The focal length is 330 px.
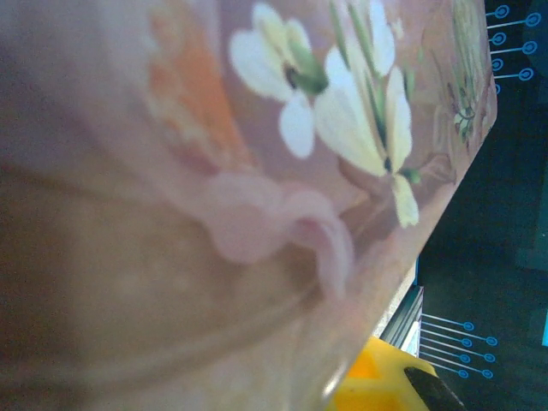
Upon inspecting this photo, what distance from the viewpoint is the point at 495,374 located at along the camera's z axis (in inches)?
24.29

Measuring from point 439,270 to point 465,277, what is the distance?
0.147ft

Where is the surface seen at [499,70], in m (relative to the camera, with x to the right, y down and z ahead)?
(0.351, -0.209, 0.513)

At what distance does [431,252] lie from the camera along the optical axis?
0.638m

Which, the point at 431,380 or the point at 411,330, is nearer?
the point at 431,380

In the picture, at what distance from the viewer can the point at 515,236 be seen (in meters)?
0.552

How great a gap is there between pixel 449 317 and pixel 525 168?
0.309 metres

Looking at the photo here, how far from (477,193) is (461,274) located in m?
0.156

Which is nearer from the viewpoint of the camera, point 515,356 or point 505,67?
point 505,67

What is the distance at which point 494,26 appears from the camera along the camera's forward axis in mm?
503

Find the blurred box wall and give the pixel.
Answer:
[257, 171]

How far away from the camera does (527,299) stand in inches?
22.15

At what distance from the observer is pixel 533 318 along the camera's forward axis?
563 millimetres

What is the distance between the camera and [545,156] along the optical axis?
505mm

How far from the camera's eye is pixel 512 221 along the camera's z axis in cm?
55.0

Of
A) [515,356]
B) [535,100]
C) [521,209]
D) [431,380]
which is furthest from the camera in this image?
[515,356]

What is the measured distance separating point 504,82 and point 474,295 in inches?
14.60

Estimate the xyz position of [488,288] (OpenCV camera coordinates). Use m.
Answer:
(0.386, 0.151, 0.593)
